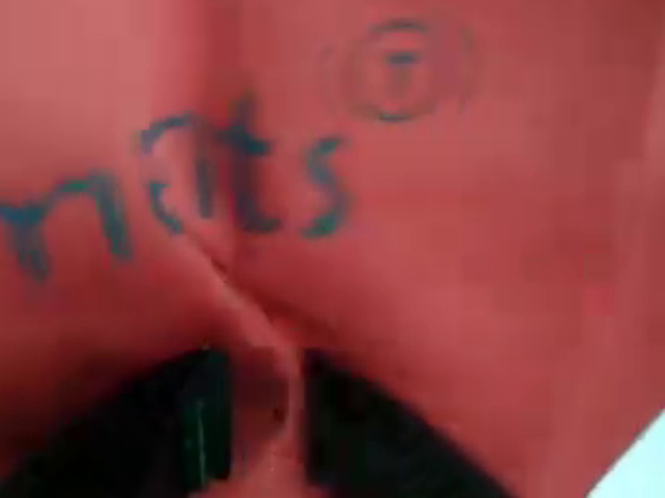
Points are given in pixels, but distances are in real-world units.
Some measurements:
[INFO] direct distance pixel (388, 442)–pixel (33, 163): 6.1 centimeters.
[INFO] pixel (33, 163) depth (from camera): 12.0 centimeters.
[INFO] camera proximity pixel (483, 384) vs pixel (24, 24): Pixel (24, 24).
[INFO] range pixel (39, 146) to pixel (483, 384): 8.8 centimeters.
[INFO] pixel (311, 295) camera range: 14.2 centimeters.
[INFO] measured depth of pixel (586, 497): 19.2 centimeters.
